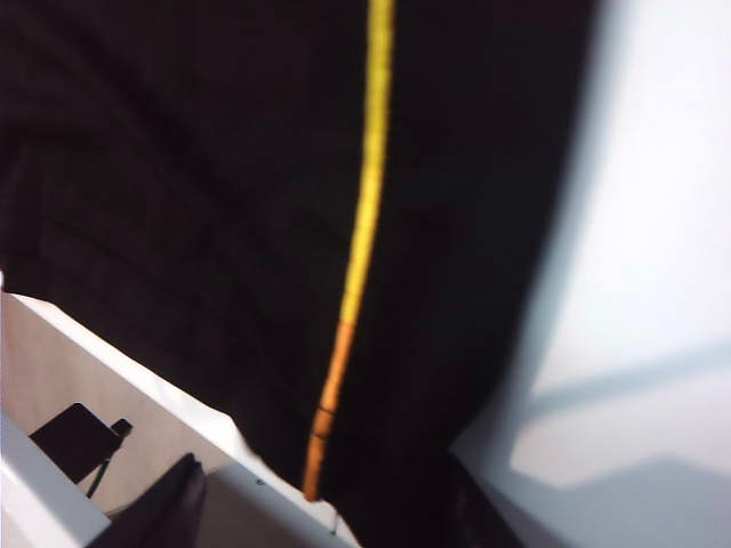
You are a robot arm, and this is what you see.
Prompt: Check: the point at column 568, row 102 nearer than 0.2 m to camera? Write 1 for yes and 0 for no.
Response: 1

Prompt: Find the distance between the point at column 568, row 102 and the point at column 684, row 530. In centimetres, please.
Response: Close to 7.2 cm.

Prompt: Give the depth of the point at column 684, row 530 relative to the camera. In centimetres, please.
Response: It's 8.4 cm away.

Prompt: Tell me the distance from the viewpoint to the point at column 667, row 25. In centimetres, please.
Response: That's 7.3 cm.

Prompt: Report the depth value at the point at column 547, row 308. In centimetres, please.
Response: Estimated at 9.2 cm.

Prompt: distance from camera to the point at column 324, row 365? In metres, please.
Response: That's 0.123 m.

